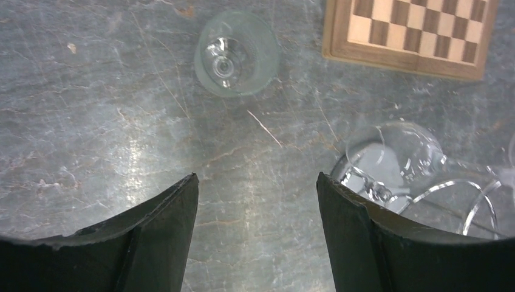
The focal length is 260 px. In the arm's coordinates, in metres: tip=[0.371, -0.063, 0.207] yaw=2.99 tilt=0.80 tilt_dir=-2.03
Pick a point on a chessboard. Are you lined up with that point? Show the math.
Chessboard: pixel (424, 36)
Going straight down, the gripper lands at: (213, 143)
Gap right in the image ≈ 0.300 m
Gap up in the image ≈ 0.146 m
Image right, in the arm's axes = (cos(yaw), sin(yaw)) = (cos(2.99), sin(2.99)) = (-0.989, 0.151)
Image up, in the arm's axes = (-sin(yaw), cos(yaw)) = (-0.151, -0.989)
Move = gap right · image right + gap up · image up = 0.300 · (-0.989, 0.151) + 0.146 · (-0.151, -0.989) = (-0.319, -0.099) m
Goal = tip + move = (0.371, -0.063) + (-0.319, -0.099) = (0.052, -0.162) m
Length of the move = √((-0.319)² + (-0.099)²) = 0.334 m
Lined up (within 0.02 m)? 0.334 ≥ 0.02, so no
